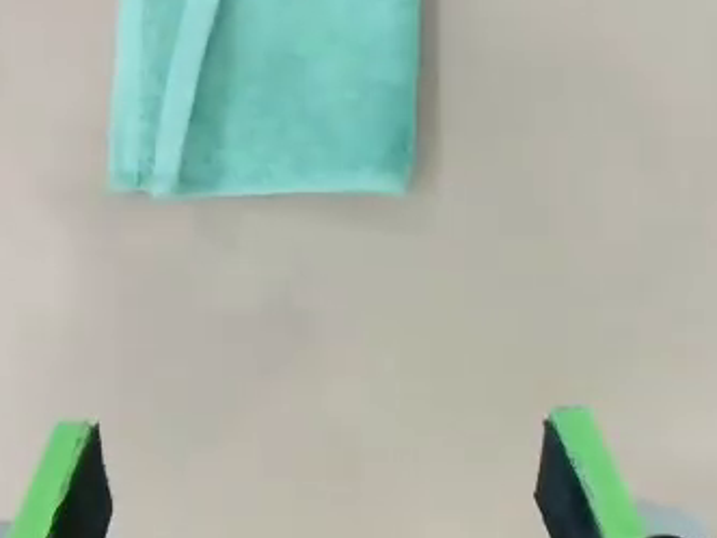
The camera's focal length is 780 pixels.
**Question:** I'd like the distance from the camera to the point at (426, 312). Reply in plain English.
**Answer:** It's roughly 39.6 cm from the lens.

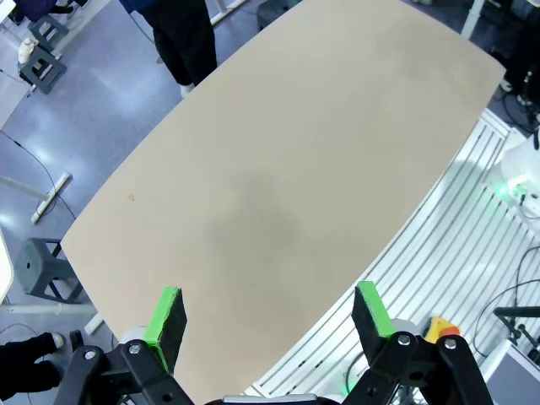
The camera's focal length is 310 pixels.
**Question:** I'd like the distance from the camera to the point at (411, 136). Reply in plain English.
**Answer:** It's roughly 60.7 cm from the lens.

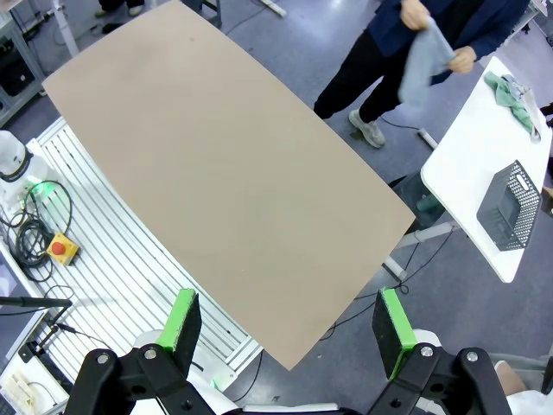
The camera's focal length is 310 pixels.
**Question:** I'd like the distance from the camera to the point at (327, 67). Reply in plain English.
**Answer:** It's roughly 215.5 cm from the lens.

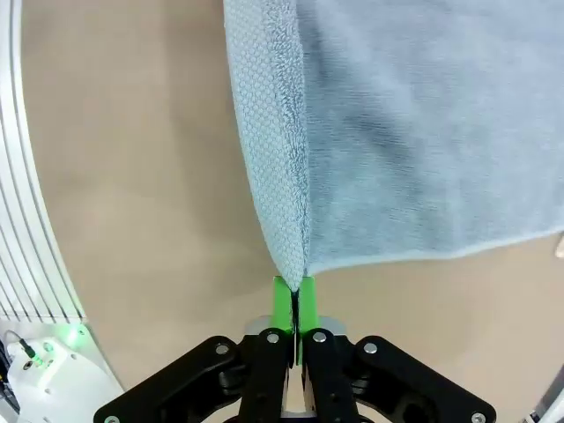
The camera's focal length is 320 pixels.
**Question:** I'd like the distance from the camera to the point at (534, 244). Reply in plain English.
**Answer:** It's roughly 22.0 cm from the lens.

